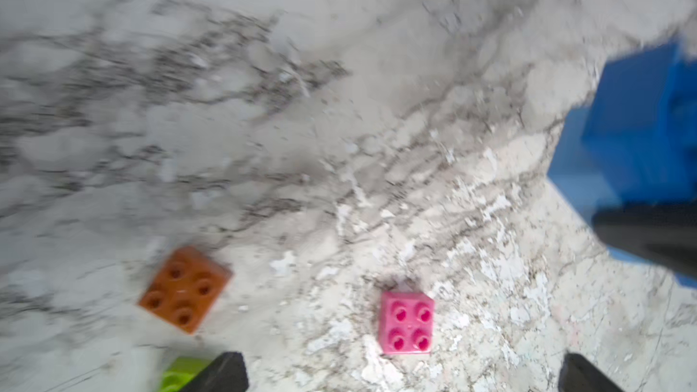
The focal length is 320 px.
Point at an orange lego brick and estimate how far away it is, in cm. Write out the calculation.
Pixel: (188, 282)
Endpoints: (158, 271), (211, 305)
Size in the image = √((211 − 158)² + (305 − 271)²) = 63 px
Real size ≈ 3.2 cm
Distance = focal length × real size / size in the image = 320 × 3.2 / 63 = 16.3 cm
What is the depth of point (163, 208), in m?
0.188
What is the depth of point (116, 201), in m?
0.182
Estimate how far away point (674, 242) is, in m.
0.081
